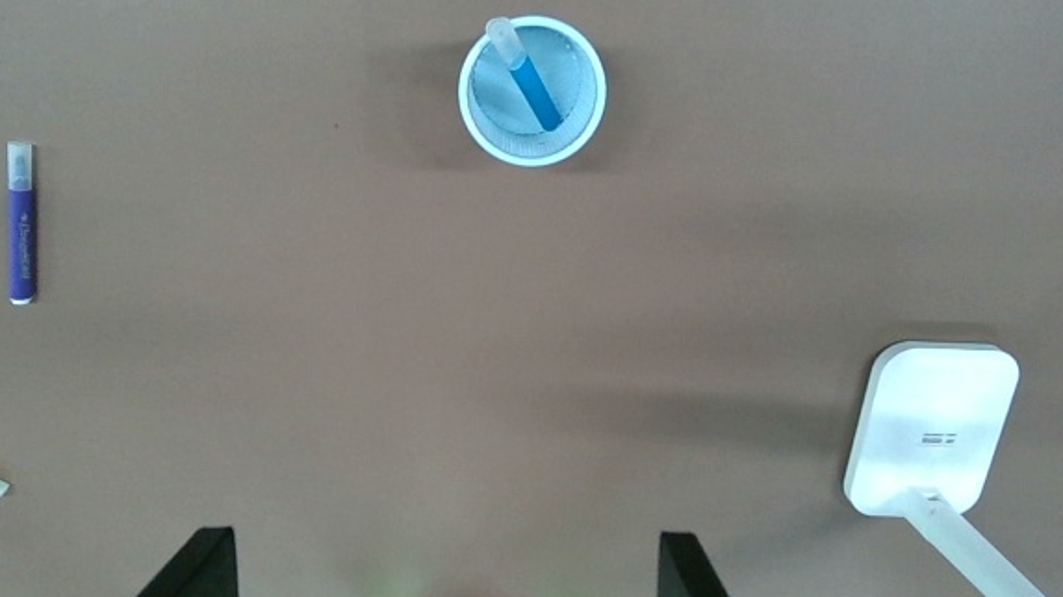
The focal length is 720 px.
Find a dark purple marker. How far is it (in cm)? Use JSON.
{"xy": [21, 225], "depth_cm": 55.4}
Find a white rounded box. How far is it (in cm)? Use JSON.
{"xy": [928, 427], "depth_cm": 60.7}
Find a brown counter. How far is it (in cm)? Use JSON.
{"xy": [739, 267], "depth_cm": 57.9}
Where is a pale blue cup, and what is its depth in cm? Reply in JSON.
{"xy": [501, 115], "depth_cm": 53.2}
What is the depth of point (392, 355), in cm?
60.4
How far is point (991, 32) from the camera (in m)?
0.517
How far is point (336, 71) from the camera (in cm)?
52.4
